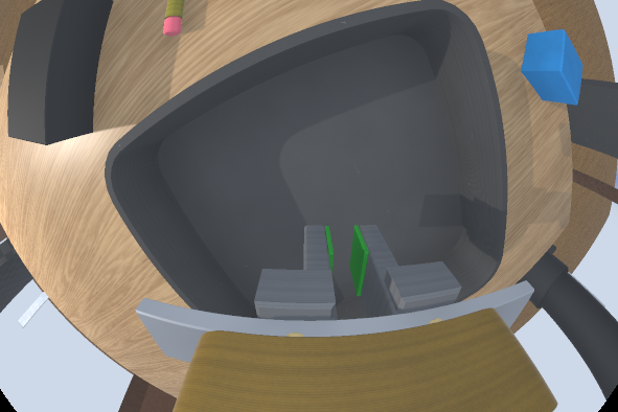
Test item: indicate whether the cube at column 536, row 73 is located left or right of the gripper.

right

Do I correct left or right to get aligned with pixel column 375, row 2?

right

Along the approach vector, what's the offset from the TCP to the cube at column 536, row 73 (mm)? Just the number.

32

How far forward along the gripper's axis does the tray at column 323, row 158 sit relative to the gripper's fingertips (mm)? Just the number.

41

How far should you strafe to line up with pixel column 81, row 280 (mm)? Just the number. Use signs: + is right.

-288

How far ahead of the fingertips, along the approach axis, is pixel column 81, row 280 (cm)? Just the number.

3.5

